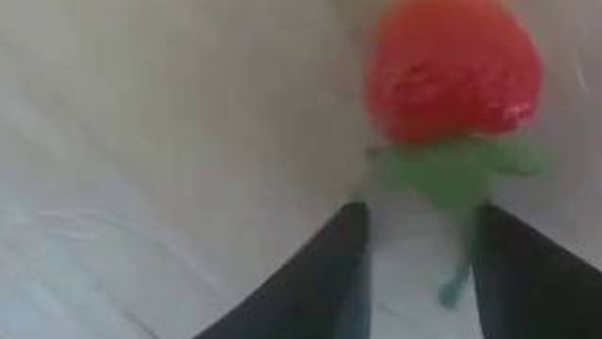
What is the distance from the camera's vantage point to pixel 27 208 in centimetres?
10.6

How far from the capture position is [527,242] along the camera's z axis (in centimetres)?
8.3

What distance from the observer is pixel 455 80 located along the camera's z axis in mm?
84

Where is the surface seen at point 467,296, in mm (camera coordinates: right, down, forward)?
(28, 21, 101)

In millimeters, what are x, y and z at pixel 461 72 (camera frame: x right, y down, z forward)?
(23, -14, 83)

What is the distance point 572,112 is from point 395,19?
0.030 m

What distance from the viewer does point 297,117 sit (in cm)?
9.2

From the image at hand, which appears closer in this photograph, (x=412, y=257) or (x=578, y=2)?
(x=578, y=2)

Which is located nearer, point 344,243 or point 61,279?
point 344,243

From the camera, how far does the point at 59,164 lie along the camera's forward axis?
101 mm

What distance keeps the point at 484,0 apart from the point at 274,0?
0.098 ft

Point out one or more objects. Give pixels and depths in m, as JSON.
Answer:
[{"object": "bare worktop", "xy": [57, 34], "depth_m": 0.093}, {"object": "red strawberry", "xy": [455, 68], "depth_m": 0.083}]

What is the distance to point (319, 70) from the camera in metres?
0.090

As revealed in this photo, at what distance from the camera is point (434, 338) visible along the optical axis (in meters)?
0.105

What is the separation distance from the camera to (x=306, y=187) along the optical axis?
98mm

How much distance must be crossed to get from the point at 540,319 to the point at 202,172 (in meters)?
0.054
